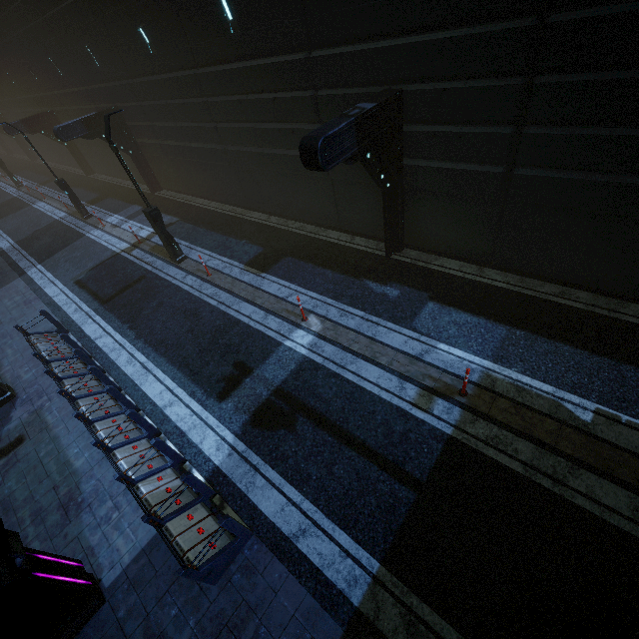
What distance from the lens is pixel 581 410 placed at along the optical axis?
6.66m

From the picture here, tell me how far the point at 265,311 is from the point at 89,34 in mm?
17502

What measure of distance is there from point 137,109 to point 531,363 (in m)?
21.5

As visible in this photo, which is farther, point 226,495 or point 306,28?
point 306,28

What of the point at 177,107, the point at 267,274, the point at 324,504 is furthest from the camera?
the point at 177,107

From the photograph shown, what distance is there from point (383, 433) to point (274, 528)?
2.92 metres

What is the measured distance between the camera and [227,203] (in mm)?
17906

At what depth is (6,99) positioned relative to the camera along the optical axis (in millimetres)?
30953

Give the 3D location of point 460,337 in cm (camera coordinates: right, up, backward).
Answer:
(377, -49, -852)

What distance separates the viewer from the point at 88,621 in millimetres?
5770

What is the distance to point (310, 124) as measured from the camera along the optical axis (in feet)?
36.0

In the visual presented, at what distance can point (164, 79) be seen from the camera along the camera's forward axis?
1410cm

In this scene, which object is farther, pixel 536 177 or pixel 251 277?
pixel 251 277

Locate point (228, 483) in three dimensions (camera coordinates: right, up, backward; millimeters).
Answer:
(-2007, -3608, -7020)

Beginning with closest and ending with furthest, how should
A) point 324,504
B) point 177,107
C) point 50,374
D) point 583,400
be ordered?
point 324,504, point 583,400, point 50,374, point 177,107

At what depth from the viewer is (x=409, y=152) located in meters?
9.30

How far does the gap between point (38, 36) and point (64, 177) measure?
1332 cm

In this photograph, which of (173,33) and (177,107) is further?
(177,107)

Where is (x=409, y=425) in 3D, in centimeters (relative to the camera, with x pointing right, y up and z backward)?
(202, -238, -714)

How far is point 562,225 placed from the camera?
27.0 feet

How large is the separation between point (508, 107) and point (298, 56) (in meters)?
6.29

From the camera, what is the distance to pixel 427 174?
938cm

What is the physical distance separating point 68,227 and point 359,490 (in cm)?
2346
